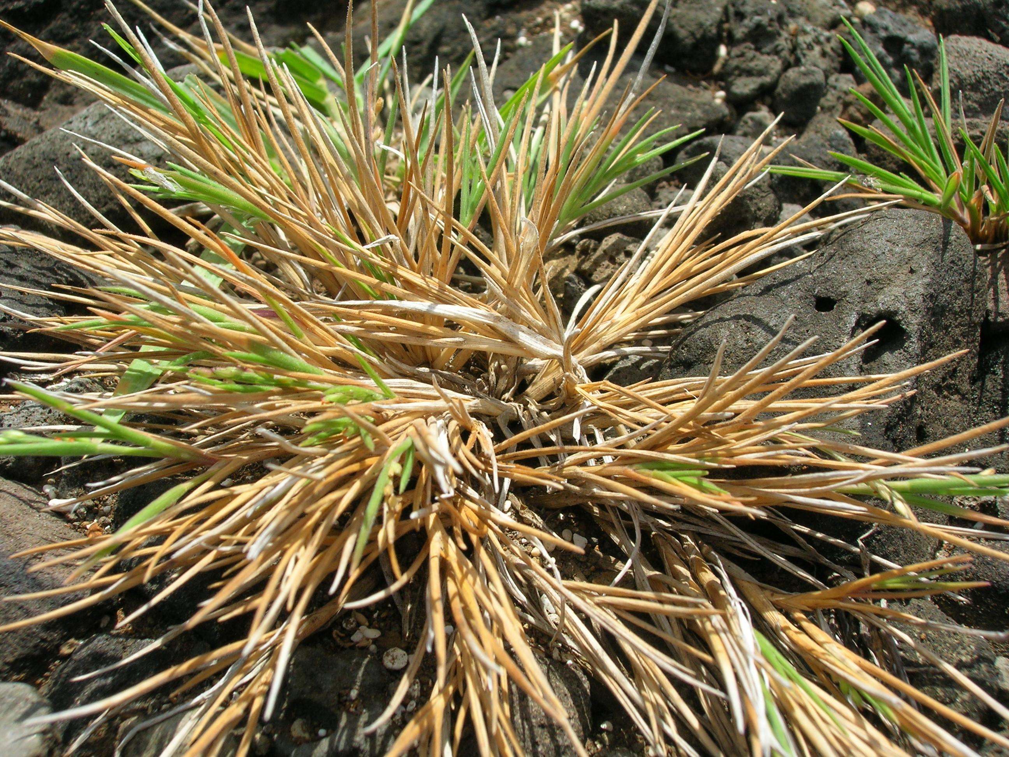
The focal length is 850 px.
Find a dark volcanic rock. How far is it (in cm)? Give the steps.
Pixel: (853, 304)
Edges: (795, 264), (977, 443)
Apparent span = √((977 - 795)² + (443 - 264)²) = 255 px
Actual span ≈ 8.0 cm
Distance = focal length · actual span / apparent span = 850 · 8.0 / 255 = 26.7 cm
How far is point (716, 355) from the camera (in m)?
0.264
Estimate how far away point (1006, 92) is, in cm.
35.4
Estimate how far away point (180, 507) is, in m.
0.212
